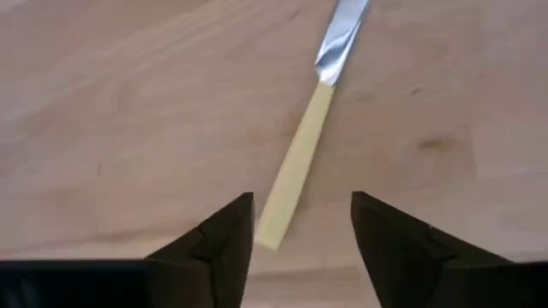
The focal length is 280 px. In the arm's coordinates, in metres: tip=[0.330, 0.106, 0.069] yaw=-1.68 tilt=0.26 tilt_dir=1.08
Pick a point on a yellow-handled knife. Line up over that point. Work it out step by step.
Yellow-handled knife: at (297, 162)
Going straight down, the gripper lands at: (320, 154)
Offset right in the image ≈ -0.014 m
Offset up in the image ≈ -0.005 m
Image right, in the arm's axes = (cos(yaw), sin(yaw)) = (cos(-1.68), sin(-1.68)) = (-0.109, -0.994)
Image up, in the arm's axes = (-sin(yaw), cos(yaw)) = (0.994, -0.109)
Move = offset right × image right + offset up × image up = -0.014 × (-0.109, -0.994) + (-0.005) × (0.994, -0.109) = (-0.003, 0.014) m
Goal = tip + move = (0.330, 0.106) + (-0.003, 0.014) = (0.327, 0.120) m
Distance to move = √((-0.003)² + 0.014²) = 0.014 m
Lined up to begin with (within 0.02 m)? 0.014 < 0.02, so yes
